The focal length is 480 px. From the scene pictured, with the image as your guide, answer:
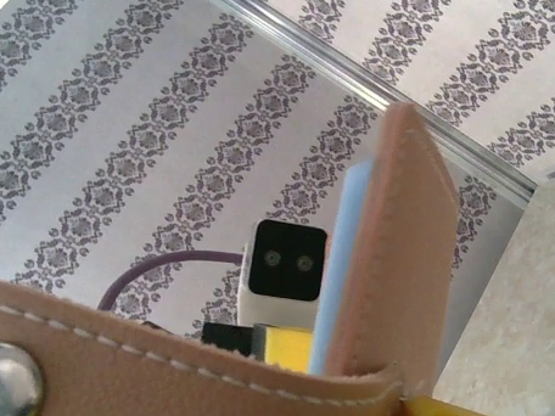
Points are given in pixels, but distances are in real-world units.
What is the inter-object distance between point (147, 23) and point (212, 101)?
0.185m

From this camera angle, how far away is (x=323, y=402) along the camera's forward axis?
0.062m

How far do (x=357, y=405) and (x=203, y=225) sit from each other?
75.5cm

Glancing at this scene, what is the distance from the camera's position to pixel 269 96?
875 mm

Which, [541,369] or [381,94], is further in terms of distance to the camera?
[381,94]

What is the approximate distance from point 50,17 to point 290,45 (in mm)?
419

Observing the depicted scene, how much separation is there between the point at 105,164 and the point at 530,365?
2.286 ft

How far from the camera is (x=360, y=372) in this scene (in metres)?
0.083

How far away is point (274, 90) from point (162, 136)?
0.214 m

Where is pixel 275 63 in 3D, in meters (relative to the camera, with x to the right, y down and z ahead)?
(-0.002, -0.261, 0.890)

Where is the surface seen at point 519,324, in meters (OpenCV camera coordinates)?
(0.317, 0.152, 0.597)

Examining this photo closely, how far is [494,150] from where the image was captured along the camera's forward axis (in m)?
0.839

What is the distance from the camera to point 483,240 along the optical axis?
843 millimetres

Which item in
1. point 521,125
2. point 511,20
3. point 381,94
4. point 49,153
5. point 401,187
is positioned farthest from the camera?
point 381,94

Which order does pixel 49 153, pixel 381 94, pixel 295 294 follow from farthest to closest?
pixel 381 94, pixel 49 153, pixel 295 294

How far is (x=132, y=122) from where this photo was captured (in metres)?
0.843

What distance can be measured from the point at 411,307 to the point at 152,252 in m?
0.728

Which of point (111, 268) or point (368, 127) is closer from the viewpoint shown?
point (111, 268)

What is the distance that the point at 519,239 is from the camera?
0.750 m

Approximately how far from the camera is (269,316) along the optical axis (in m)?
0.259

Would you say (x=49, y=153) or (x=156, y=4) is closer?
(x=49, y=153)

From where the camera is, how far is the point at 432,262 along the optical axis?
0.374ft

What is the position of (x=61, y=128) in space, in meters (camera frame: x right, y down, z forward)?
(-0.358, -0.131, 0.829)
